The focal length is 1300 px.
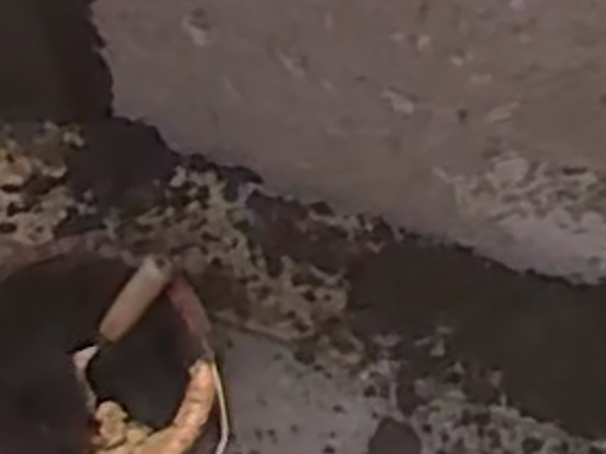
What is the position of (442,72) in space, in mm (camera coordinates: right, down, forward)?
(123, -135, 1143)

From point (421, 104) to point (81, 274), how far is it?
1.339 ft

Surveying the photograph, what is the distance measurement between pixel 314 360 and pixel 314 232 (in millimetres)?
153

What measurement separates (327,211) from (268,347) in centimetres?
17.8

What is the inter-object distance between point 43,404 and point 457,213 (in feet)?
1.663

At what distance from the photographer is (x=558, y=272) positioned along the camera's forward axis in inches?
58.90

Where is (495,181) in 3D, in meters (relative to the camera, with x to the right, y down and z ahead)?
(0.196, -0.046, 1.325)

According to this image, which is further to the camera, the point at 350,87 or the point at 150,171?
the point at 150,171

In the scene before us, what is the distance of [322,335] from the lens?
59.64 inches

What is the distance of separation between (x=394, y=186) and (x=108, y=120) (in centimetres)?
37.5

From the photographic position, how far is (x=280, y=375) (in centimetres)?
151.3

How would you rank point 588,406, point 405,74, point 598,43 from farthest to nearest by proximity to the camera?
point 588,406 > point 405,74 > point 598,43

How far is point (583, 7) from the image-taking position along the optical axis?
95.6cm

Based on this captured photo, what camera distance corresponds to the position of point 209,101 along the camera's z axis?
4.437 feet

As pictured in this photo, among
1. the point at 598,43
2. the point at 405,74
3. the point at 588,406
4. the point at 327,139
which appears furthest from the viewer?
the point at 588,406

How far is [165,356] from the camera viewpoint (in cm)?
145.3

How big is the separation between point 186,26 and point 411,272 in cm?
45.4

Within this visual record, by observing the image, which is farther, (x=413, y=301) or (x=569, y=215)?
(x=413, y=301)

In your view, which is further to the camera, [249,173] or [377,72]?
[249,173]

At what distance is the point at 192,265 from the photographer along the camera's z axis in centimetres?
152.9

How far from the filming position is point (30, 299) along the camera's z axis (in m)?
1.383

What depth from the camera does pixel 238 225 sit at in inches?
60.85

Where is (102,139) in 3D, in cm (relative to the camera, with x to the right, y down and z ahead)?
(-24.2, -10.5, 157.0)
